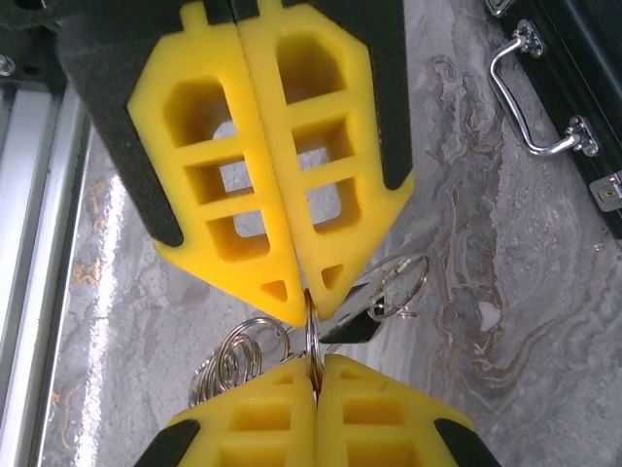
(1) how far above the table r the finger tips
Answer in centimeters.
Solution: 16
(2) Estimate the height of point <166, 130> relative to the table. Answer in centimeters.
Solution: 20
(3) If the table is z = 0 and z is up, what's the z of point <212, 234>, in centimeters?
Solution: 19
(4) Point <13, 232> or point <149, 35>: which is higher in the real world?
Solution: point <149, 35>
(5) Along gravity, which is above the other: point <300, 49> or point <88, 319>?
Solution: point <300, 49>
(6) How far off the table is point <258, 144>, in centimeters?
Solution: 20
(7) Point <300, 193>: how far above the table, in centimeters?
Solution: 19
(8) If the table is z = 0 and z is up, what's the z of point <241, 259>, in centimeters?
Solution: 18
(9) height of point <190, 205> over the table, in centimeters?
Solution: 19
